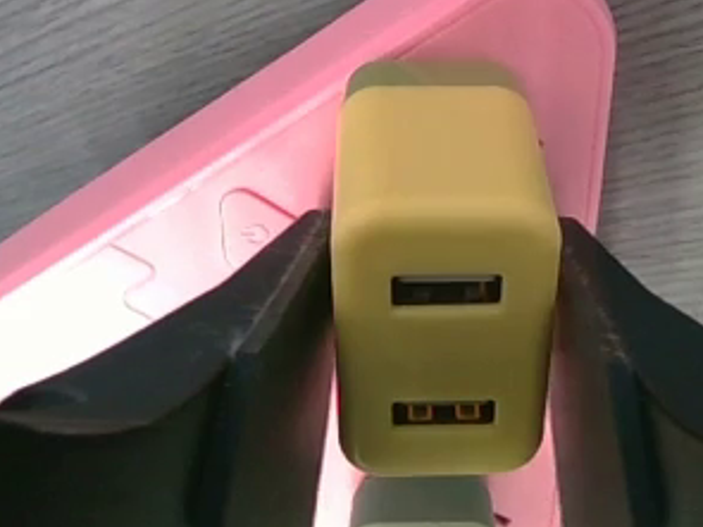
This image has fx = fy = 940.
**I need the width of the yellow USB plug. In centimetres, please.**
2.7 cm

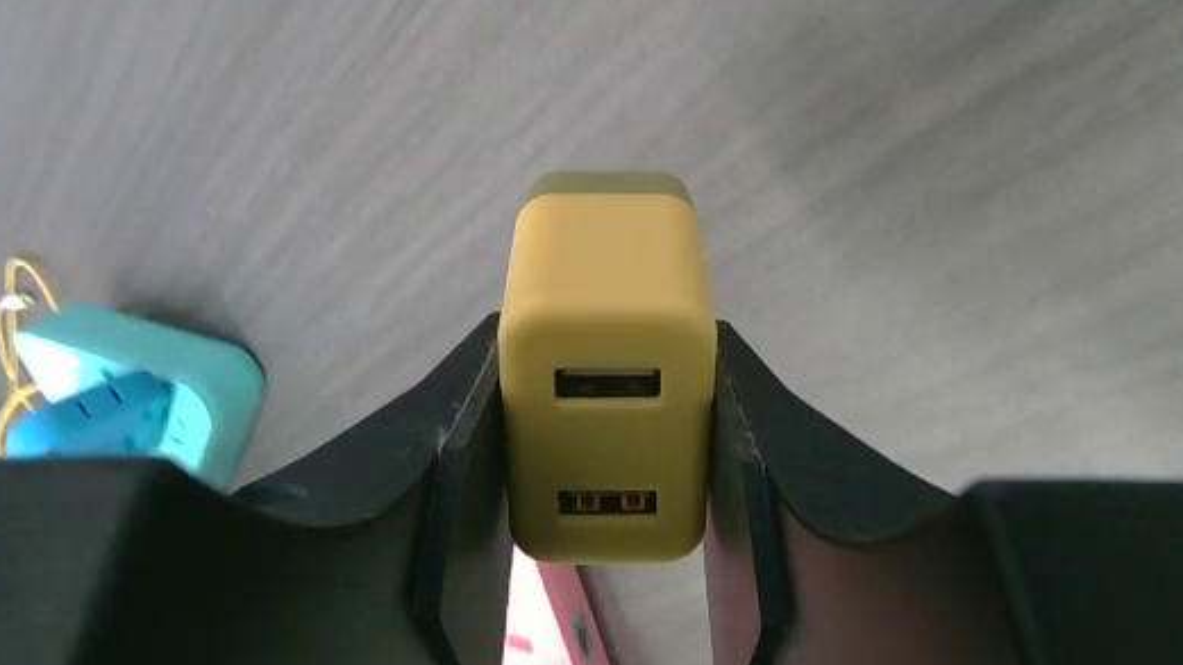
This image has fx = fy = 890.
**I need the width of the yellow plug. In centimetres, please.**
2.6 cm

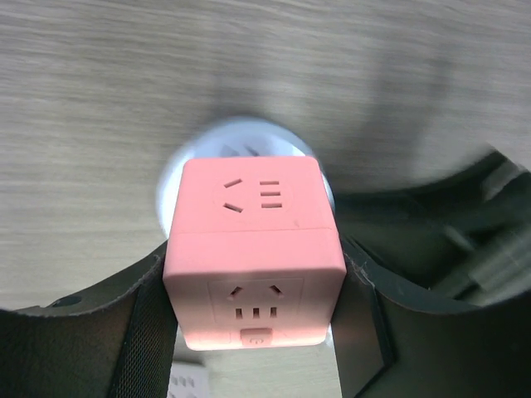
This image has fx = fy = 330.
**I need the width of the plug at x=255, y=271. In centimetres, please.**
5.5 cm

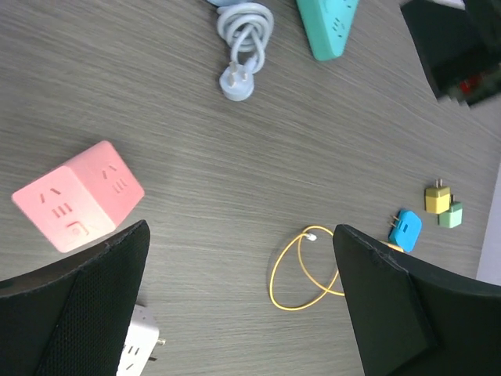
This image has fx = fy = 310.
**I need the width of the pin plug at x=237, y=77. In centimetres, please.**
3.6 cm

